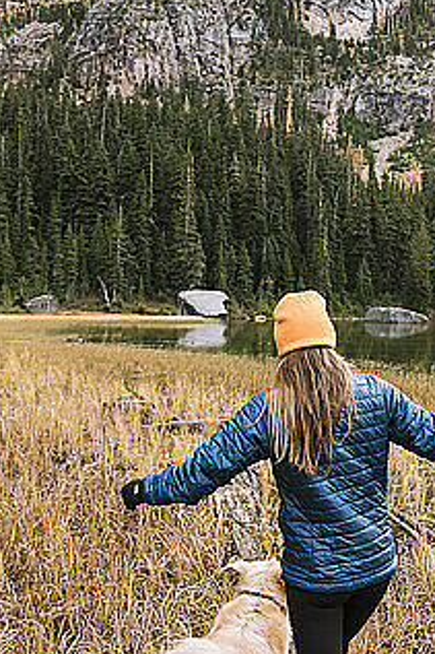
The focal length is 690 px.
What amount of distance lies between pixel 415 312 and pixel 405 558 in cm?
5910

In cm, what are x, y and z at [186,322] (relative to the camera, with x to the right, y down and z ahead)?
(-218, -34, 4942)

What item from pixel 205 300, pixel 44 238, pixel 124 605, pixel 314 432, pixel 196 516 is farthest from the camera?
pixel 44 238

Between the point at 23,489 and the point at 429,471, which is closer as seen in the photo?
the point at 23,489

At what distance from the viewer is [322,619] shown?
257cm

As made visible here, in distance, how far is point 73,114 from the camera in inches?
3112

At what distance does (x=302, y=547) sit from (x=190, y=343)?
90.8ft

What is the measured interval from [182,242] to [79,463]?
54483 mm

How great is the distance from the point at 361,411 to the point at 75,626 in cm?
255

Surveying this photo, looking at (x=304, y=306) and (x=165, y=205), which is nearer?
(x=304, y=306)

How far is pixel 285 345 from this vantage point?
259 cm

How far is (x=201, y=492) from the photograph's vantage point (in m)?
2.69

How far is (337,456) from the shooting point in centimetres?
257

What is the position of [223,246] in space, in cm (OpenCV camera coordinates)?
(59, -751, 6405)

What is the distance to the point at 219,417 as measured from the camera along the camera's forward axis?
9425mm

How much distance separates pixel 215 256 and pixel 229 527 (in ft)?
197

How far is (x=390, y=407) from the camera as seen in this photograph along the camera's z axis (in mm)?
2659

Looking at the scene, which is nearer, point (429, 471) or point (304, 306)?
point (304, 306)

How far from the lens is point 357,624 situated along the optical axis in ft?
8.89

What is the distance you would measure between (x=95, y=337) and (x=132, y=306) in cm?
2441

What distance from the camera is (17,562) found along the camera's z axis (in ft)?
16.4

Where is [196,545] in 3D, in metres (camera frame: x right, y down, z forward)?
(-0.15, 1.60, 5.17)

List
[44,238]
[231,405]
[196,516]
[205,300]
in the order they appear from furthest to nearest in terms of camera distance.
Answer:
[44,238]
[205,300]
[231,405]
[196,516]
